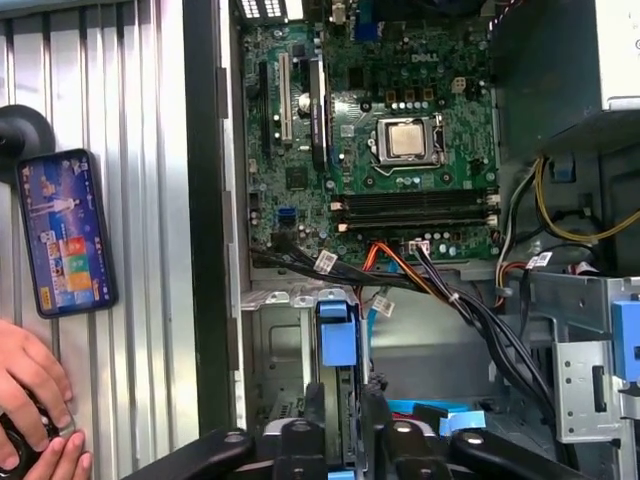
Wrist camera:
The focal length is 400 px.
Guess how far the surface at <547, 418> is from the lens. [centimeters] 26.8
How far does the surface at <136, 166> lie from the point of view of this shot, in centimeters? 41.1
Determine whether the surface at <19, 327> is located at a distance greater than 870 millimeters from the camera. no
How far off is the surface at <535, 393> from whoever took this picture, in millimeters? 271
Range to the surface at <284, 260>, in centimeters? 33.7
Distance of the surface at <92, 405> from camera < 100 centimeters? yes
